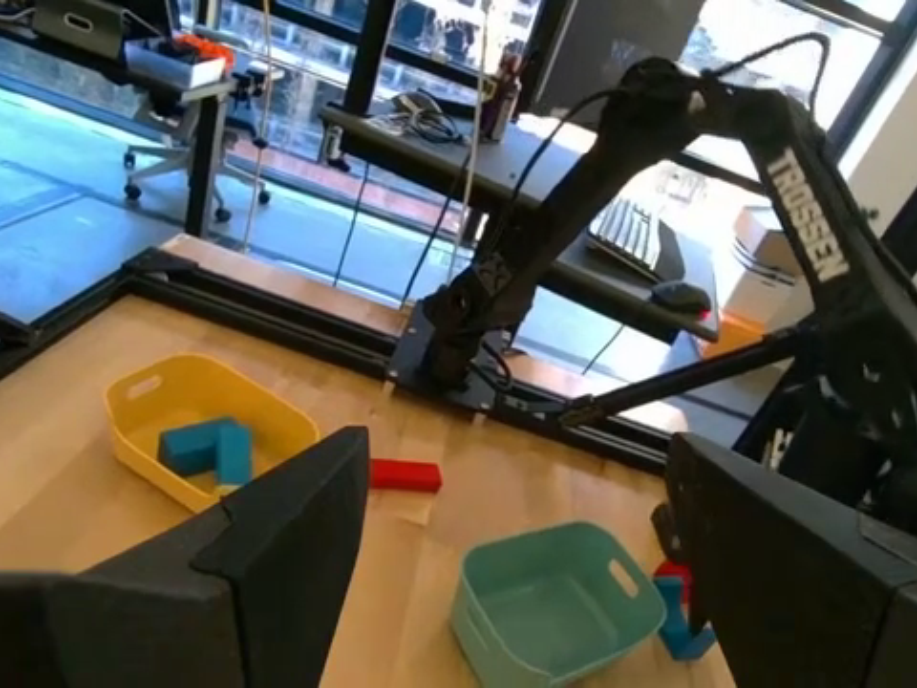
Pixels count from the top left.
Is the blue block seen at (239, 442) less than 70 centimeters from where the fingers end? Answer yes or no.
yes

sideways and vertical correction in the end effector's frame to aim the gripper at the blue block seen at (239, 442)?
left by 19.2 centimeters; down by 18.3 centimeters

